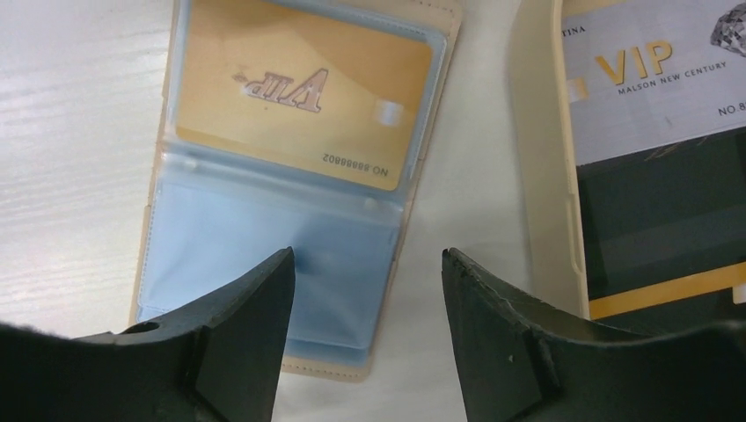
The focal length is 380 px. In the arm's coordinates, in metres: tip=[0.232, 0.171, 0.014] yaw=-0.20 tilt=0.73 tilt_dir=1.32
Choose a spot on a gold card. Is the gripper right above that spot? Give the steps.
Gold card: at (302, 92)
Going straight down, the gripper lands at: (366, 252)
Offset right in the picture ~ -0.024 m
Offset up in the picture ~ 0.062 m
Picture right, in the arm's axes = (cos(yaw), sin(yaw)) = (cos(-0.20), sin(-0.20)) = (0.980, -0.199)
Picture up, in the arm's axes = (-sin(yaw), cos(yaw)) = (0.199, 0.980)
Move = offset right * picture right + offset up * picture up = -0.024 * (0.980, -0.199) + 0.062 * (0.199, 0.980) = (-0.011, 0.066) m
Target = tip + move = (0.232, 0.171) + (-0.011, 0.066) = (0.221, 0.237) m
Distance to move = sqrt((-0.011)**2 + 0.066**2) = 0.067 m
Lined up (within 0.02 m)? 0.067 >= 0.02, so no
